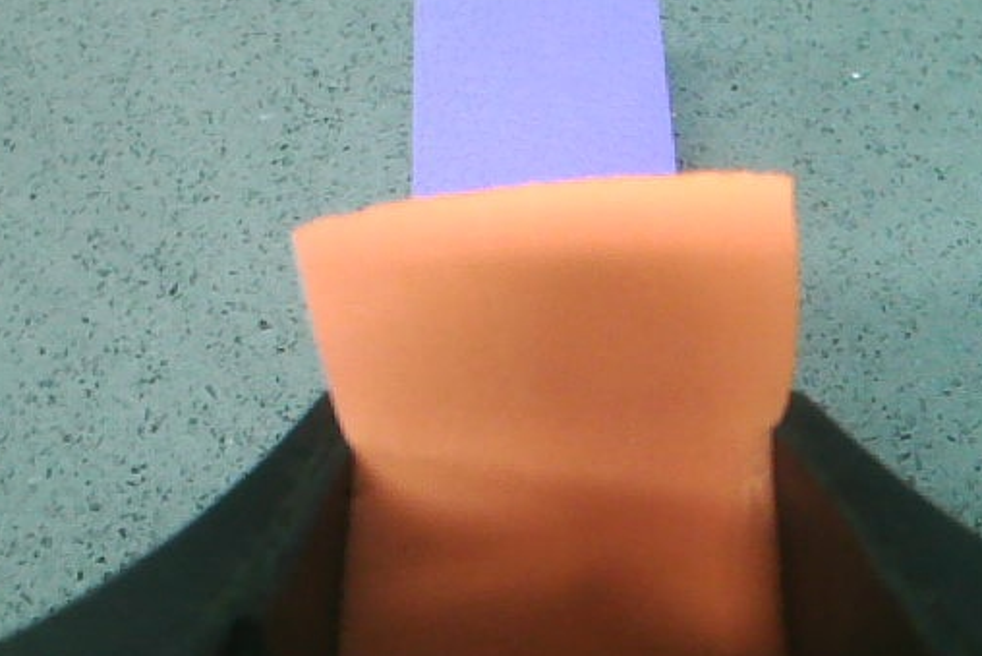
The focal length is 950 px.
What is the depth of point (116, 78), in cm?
29.6
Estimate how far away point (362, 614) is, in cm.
10.1
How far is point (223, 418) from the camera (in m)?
0.251
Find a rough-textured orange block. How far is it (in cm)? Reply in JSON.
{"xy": [557, 360], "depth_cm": 10.3}
